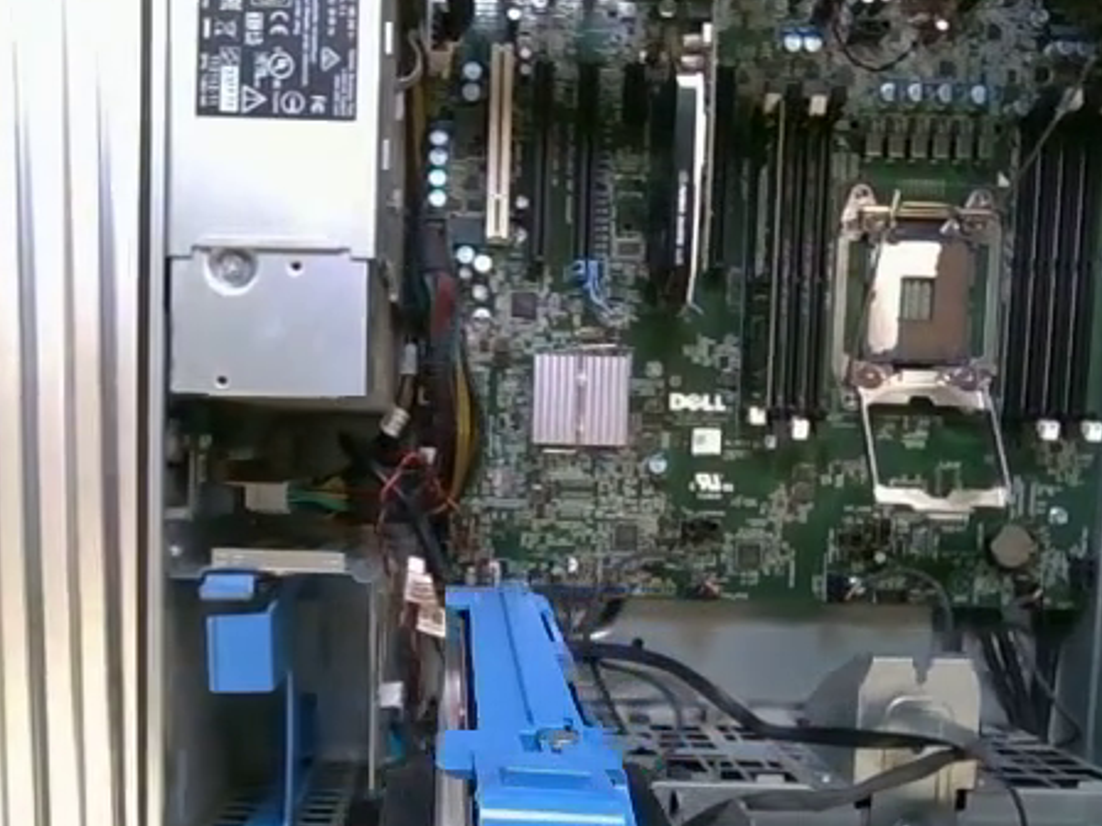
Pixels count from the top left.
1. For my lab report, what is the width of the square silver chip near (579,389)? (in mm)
Looks like 43 mm.
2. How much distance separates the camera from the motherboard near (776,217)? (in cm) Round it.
The motherboard near (776,217) sits about 44 cm away.
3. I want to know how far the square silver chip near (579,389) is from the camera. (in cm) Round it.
Somewhere near 45 cm.
